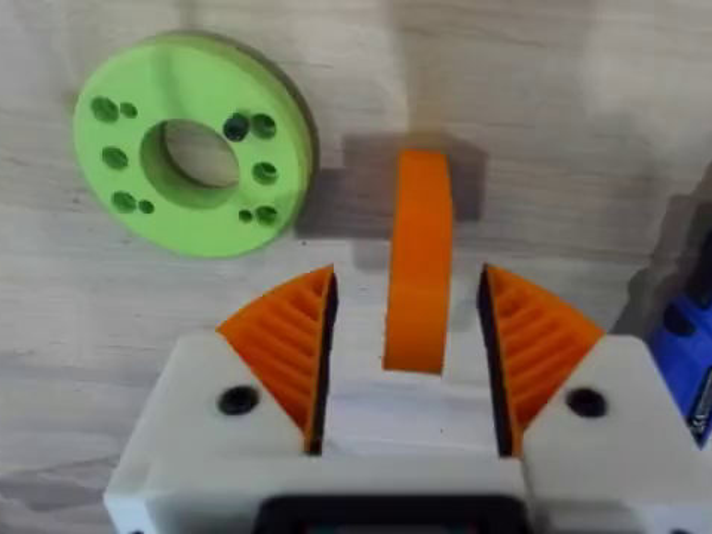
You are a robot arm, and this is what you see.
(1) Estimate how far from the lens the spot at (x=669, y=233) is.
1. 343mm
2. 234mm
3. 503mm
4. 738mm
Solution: 2
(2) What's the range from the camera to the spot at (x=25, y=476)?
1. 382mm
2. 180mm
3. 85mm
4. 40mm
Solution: 1
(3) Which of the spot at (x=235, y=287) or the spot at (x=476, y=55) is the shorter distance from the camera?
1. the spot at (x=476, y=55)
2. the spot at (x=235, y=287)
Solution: 1
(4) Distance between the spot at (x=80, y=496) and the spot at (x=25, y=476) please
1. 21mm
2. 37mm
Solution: 2
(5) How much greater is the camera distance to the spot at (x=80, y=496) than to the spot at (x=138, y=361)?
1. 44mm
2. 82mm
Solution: 2
